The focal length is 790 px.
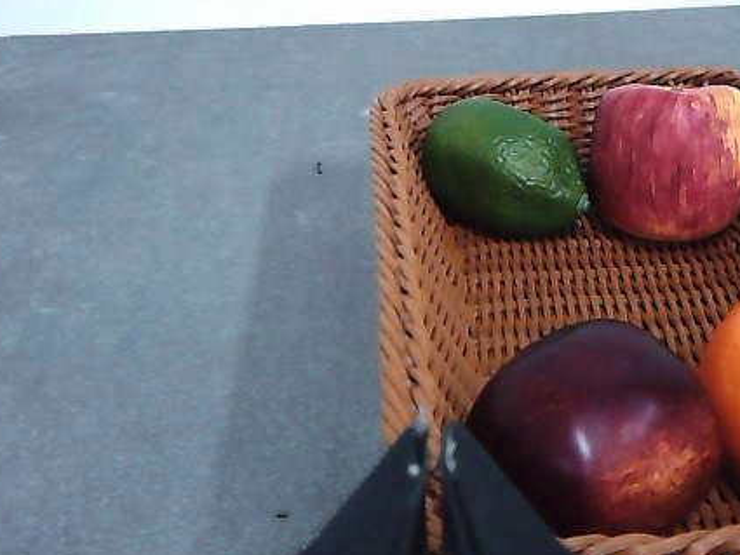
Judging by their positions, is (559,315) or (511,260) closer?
(559,315)

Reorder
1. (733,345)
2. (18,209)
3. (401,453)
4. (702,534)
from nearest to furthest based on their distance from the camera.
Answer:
(401,453) → (702,534) → (733,345) → (18,209)

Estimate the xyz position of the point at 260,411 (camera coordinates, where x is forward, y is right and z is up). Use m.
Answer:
(0.304, -0.041, -0.050)

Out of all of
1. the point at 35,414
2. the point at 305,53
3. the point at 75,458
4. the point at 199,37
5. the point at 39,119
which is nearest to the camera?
the point at 75,458

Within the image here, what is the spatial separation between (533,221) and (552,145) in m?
0.04

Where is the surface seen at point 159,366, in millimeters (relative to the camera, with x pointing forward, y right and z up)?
(331, -85, -36)

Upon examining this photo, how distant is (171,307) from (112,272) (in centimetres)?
4.6

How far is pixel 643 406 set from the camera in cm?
19.5

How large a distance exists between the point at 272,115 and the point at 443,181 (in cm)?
21.3

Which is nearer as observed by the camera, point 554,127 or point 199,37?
point 554,127

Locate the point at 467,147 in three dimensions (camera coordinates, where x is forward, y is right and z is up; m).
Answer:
(0.350, 0.044, 0.059)

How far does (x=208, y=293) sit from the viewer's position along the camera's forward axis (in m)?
0.37

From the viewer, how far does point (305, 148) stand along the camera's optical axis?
495 mm

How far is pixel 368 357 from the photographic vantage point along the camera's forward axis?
1.066 ft

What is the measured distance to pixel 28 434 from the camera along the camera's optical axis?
30.5 cm

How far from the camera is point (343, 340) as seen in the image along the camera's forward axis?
1.103ft

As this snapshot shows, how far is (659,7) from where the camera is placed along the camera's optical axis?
69.9 cm

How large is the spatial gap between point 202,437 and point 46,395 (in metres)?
0.07

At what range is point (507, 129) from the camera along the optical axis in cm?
34.8

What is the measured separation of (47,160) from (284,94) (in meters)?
0.16

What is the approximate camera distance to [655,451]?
192 millimetres

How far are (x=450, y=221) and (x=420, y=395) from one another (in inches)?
7.22

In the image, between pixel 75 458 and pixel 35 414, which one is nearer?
pixel 75 458
